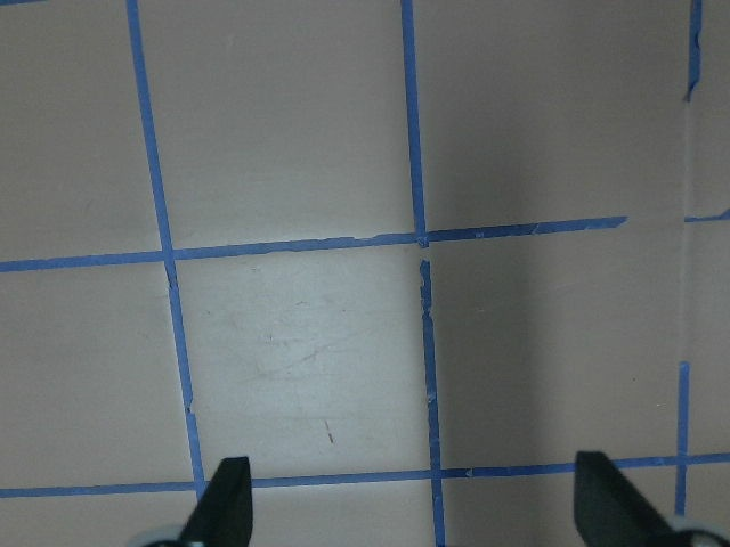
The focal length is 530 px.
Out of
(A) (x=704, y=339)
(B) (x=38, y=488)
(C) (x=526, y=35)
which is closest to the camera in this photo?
(C) (x=526, y=35)

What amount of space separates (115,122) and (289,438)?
34.1 cm

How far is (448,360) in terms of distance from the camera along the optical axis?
0.509m

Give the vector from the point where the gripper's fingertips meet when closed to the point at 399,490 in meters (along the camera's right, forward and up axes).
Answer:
(0.019, 0.374, -0.160)

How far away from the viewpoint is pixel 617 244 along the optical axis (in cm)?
48.4

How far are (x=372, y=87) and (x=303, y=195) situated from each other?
4.48 inches

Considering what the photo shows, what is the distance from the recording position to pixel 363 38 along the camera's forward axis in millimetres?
462

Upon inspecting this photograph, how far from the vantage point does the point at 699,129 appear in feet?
1.523

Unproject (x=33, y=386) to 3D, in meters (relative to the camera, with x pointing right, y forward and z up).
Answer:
(-0.336, 0.529, -0.112)

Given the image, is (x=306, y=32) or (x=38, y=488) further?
(x=38, y=488)

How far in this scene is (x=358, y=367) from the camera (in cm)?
51.3

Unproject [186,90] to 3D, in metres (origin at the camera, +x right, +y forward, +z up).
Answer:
(-0.163, 0.475, 0.166)

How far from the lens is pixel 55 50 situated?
473 mm

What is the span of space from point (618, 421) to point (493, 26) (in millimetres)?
386

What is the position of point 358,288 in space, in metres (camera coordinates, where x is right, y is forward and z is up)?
(-0.009, 0.500, -0.013)

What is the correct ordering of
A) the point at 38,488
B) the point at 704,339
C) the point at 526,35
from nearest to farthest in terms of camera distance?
the point at 526,35
the point at 704,339
the point at 38,488

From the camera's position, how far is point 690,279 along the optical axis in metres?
0.487

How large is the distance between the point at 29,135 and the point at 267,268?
25.1 cm

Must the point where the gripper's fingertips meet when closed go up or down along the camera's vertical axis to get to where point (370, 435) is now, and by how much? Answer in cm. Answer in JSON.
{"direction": "down", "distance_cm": 10.2}

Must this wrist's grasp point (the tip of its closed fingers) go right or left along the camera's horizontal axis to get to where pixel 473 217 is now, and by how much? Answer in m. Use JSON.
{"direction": "right", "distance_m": 0.084}

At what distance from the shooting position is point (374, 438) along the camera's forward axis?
525mm

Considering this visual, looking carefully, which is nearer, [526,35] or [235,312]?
[526,35]

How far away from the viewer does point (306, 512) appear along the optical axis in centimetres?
54.2

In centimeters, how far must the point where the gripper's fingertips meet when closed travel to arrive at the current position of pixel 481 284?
35.1

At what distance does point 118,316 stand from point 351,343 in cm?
22.9

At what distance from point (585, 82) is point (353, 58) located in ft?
0.670

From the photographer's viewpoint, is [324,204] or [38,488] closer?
[324,204]
